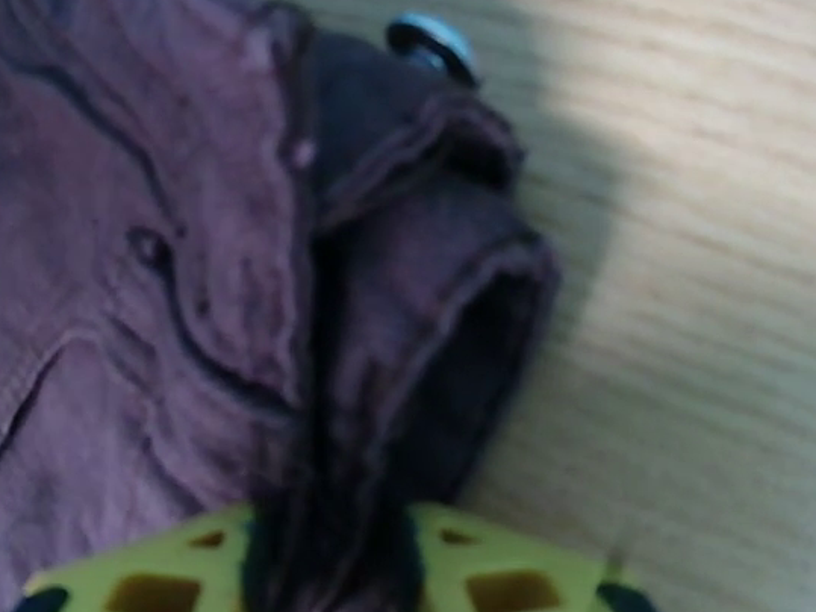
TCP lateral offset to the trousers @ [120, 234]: left by 4 centimetres
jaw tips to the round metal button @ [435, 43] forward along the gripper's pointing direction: 4 centimetres
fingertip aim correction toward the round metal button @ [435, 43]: right by 1 centimetre and up by 6 centimetres
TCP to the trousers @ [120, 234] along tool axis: 5 centimetres
